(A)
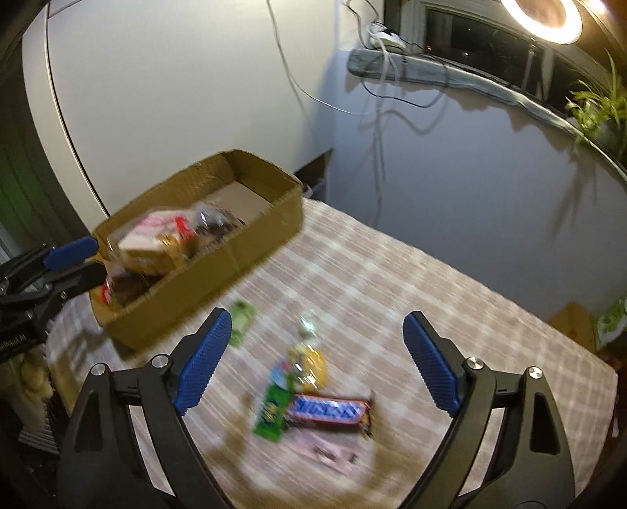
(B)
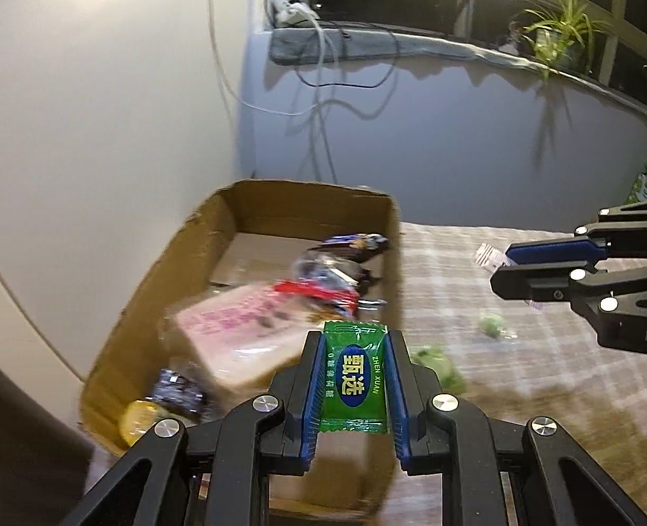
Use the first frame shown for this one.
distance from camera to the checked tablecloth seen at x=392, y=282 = 243 mm
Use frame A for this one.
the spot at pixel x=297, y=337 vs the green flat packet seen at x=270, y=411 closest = The green flat packet seen at x=270, y=411
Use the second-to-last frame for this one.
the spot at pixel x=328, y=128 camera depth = 641 mm
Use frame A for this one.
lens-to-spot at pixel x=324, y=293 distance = 237 mm
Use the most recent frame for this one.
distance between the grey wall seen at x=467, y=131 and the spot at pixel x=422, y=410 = 730 mm
